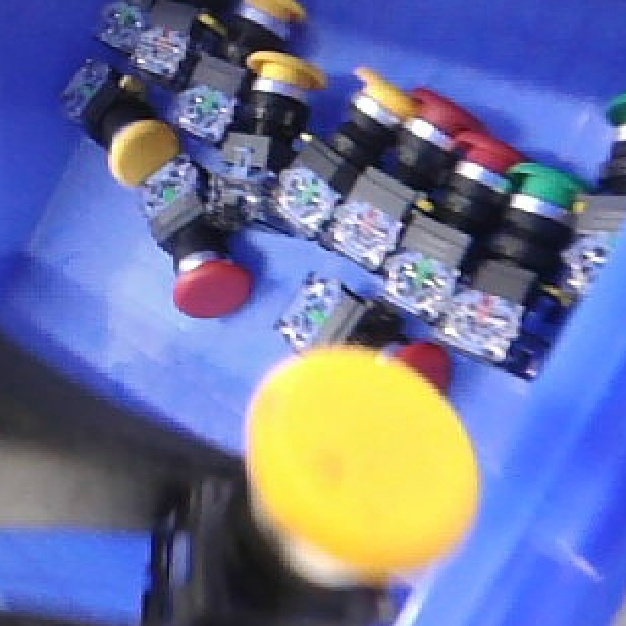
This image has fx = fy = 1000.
Question: Measure the width of the yellow button at <361, 459> from the image. Use m.
Answer: I'd estimate 0.036 meters.

Question: I'm about to grab the red button at <215, 288>. How wide is it (m)?
Answer: Probably around 0.027 meters.

Question: What would the red button at <215, 288> measure tip to tip (m)?
Answer: Approximately 0.037 meters.

Question: What's the straight distance from the yellow button at <361, 459> over to the red button at <215, 288> (m)?
Answer: Looks like 0.350 meters.

Question: Compare the red button at <215, 288> with the yellow button at <361, 459>: which one is closer to the camera?
Answer: Closer: the yellow button

